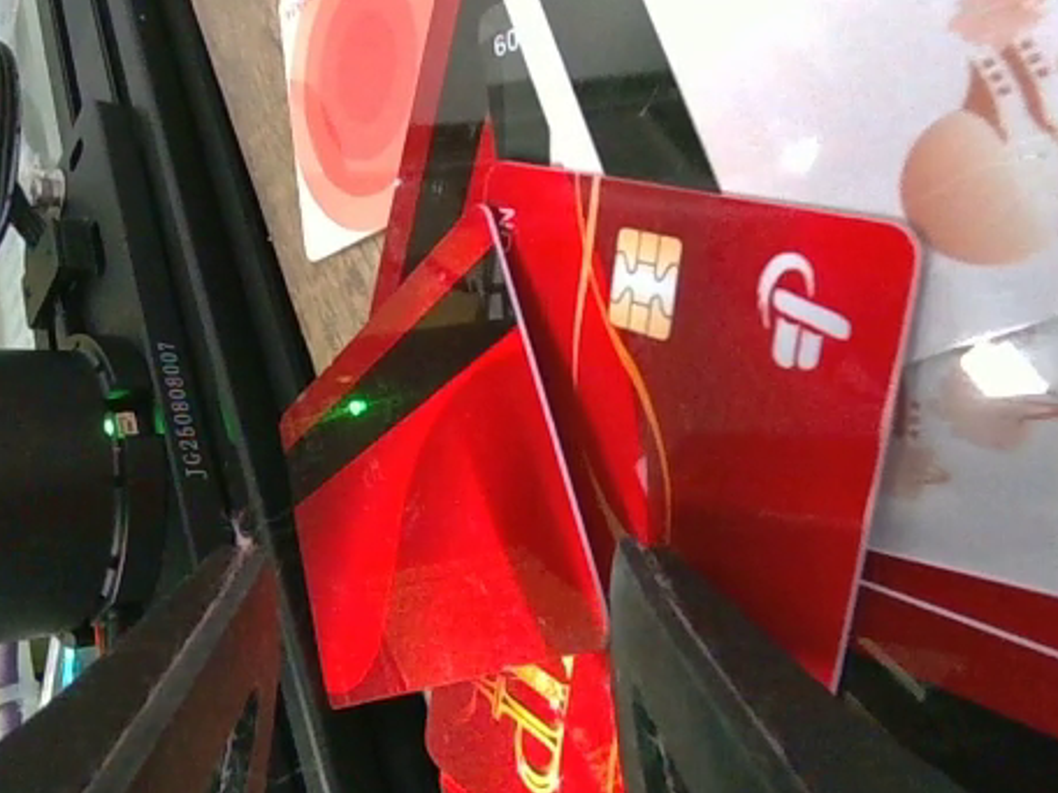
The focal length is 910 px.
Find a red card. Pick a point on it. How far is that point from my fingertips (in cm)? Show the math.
Where the fingertips would meet: pixel (444, 600), depth ≈ 9.5 cm
Red card: pixel (446, 557), depth ≈ 12.8 cm
Ahead = object depth − fingertip depth = 12.8 − 9.5 = 3.3 cm
Right of the fingertips ≈ 0.1 cm
Down from the fingertips ≈ 0.6 cm
Straight-line distance = √(ahead² + right² + down²) = √(3.3² + 0.1² + 0.6²) = 3.4 cm
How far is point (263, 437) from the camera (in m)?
0.183
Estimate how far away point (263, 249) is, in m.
0.201
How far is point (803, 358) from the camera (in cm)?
8.3
